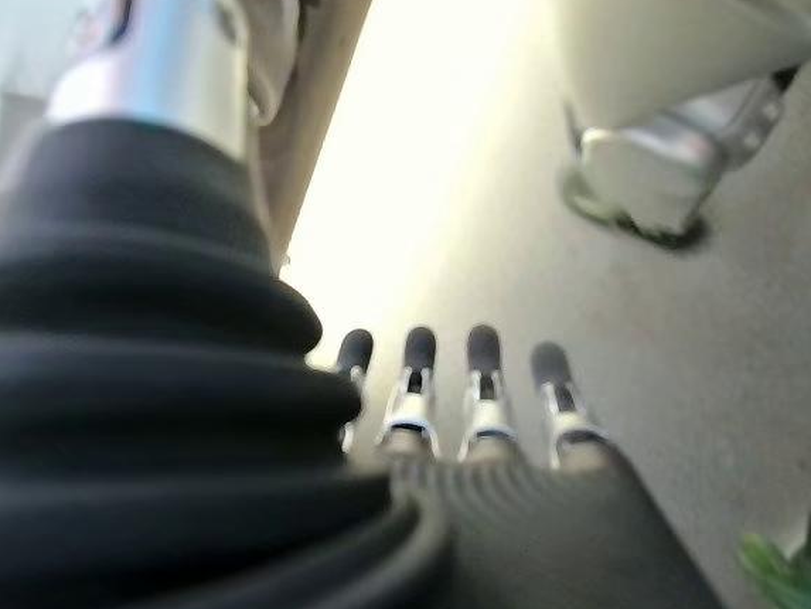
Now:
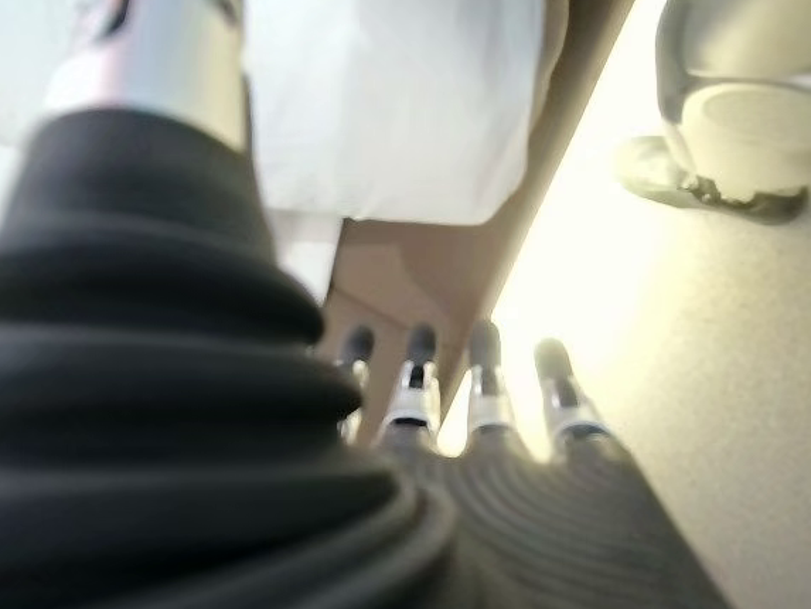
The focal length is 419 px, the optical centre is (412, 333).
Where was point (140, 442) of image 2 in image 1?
on the gripper
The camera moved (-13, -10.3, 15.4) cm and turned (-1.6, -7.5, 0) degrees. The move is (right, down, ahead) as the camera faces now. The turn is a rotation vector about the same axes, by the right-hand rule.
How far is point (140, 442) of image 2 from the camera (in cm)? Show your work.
Match in image 1: it moves with the camera, so can't triangulate
Depth by eye ≈ 4.6 cm
